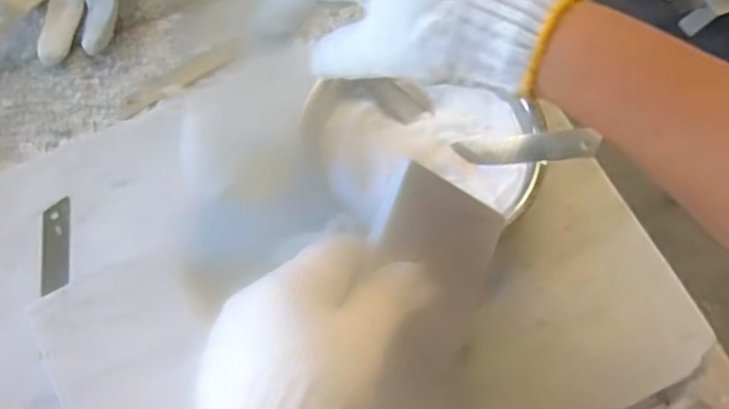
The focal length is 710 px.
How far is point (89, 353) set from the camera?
14.24 inches

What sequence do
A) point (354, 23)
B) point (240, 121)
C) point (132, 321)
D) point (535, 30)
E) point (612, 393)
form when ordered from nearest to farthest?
point (535, 30) < point (354, 23) < point (132, 321) < point (612, 393) < point (240, 121)

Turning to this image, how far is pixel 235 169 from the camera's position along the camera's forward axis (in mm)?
472

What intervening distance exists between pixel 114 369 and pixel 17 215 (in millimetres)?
168

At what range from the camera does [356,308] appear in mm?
322

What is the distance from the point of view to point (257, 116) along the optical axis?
1.593 ft

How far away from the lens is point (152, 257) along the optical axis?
395 millimetres

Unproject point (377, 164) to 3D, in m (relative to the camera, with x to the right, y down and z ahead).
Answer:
(0.008, -0.026, 0.445)

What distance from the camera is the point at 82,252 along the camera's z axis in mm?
453

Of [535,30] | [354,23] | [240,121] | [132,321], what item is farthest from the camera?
[240,121]

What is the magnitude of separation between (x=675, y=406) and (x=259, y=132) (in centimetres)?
31.1

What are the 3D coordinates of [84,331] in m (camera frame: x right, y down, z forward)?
(-0.146, 0.066, 0.365)

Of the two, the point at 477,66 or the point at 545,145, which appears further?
the point at 545,145

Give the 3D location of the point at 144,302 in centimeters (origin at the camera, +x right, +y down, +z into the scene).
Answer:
(-12.0, 5.3, 38.3)

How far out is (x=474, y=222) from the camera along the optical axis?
1.292 ft

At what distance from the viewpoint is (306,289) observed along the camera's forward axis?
12.23 inches

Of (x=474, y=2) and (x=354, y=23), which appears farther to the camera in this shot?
(x=354, y=23)

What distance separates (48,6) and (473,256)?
0.386 metres

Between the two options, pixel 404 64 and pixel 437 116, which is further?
pixel 437 116

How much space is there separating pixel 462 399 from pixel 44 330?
0.744 ft

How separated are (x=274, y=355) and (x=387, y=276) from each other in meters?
0.072

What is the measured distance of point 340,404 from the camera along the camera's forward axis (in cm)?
29.1

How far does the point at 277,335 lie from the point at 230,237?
166 millimetres
